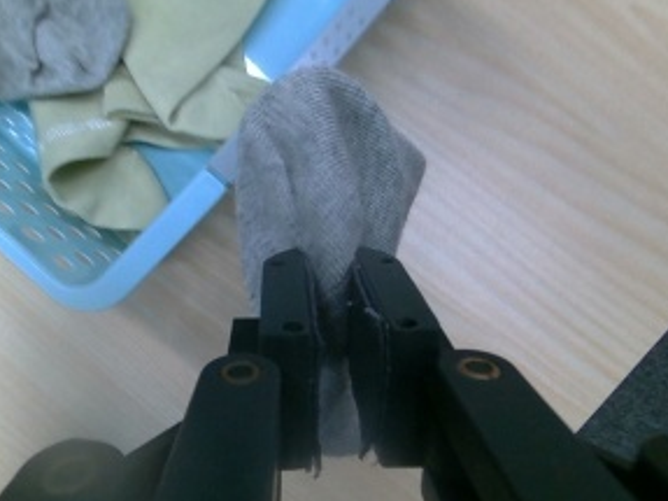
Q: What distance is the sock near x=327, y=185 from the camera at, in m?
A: Roughly 0.119 meters from the viewpoint.
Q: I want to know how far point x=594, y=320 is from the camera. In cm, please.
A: About 25.1 centimeters.
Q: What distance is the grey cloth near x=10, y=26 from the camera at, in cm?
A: The camera is 21.6 centimeters from the grey cloth near x=10, y=26.
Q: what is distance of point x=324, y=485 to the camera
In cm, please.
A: 24.7 centimeters, roughly.
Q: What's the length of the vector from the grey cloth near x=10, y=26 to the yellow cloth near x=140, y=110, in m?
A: Roughly 0.072 meters in a straight line.
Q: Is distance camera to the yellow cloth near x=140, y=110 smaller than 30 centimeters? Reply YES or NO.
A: YES.
